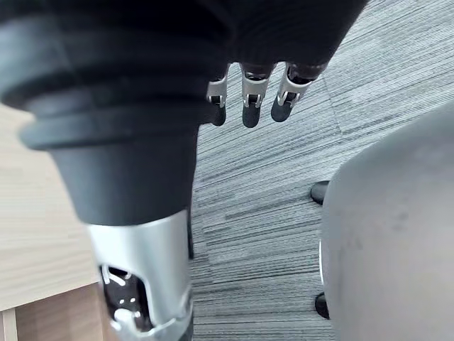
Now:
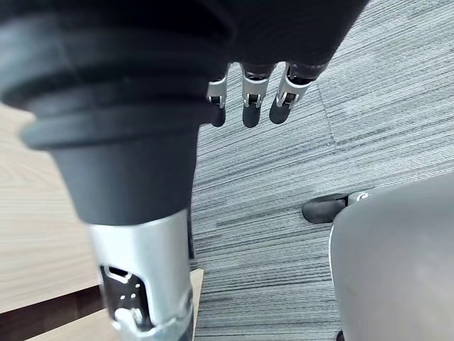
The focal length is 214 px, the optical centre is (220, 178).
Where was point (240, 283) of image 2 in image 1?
[250, 273]
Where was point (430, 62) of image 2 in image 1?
[438, 45]
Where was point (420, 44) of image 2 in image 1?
[428, 26]
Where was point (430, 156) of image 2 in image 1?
hidden
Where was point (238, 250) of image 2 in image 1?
[247, 241]
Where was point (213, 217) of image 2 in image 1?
[222, 210]
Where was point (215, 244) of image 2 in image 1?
[224, 236]
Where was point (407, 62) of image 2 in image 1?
[415, 45]
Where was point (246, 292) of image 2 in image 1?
[256, 281]
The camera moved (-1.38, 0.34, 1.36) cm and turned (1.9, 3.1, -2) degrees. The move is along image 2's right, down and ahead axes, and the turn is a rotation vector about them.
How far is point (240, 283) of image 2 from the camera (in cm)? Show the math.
Same point in image 1: (250, 273)
Lens distortion: small
Without the rotation = (250, 273) rotated by (-1.9, -3.1, 2) degrees = (235, 282)
Disparity in x = 235 − 240 = -5 px, too small to triangulate
Depth ≈ 60.8 cm
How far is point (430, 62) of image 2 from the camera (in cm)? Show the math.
Same point in image 1: (438, 45)
Lens distortion: too large to triangulate
Depth ≈ 48.6 cm
